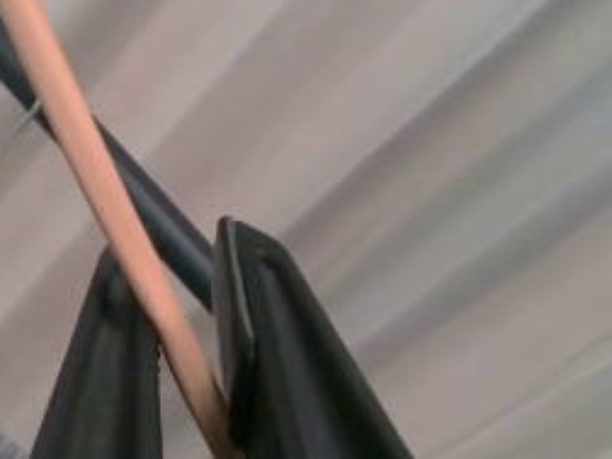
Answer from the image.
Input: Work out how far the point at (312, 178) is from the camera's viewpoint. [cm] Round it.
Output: About 107 cm
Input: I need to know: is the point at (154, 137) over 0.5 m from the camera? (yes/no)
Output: Yes
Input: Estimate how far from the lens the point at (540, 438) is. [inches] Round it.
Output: About 44 in
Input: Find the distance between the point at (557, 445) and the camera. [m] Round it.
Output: About 1.12 m
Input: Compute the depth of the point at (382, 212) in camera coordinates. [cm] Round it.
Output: About 107 cm
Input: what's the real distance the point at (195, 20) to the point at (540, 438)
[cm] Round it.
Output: About 72 cm
